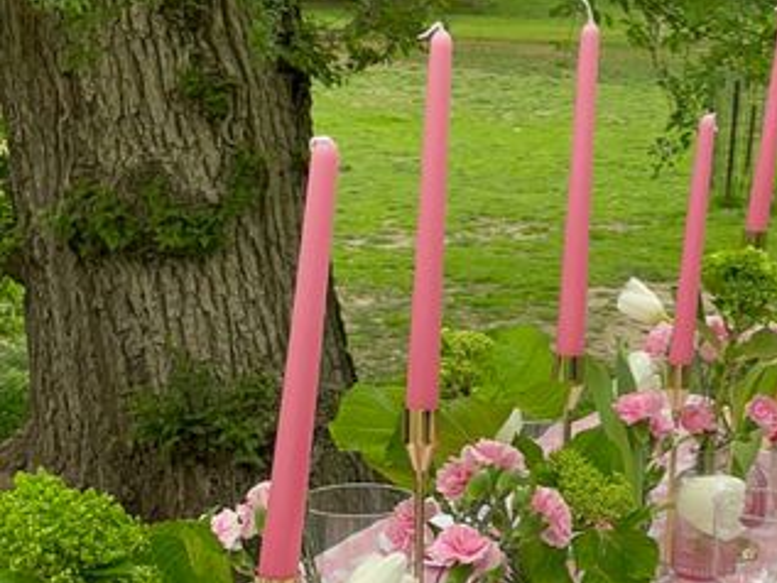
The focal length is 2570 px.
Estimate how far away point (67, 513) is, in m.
1.17
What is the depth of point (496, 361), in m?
1.79
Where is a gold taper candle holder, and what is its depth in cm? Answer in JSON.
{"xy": [422, 454], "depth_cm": 162.3}
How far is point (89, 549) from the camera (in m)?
1.17
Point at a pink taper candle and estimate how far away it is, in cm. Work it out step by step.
Location: (302, 366)
Endpoints: (278, 571), (327, 140)
Size in pixels = √((327 - 278)² + (571 - 140)²) = 434 px
Real size ≈ 23.4 cm
Depth = focal length · real size / size in pixels = 2570 · 23.4 / 434 = 138.6 cm
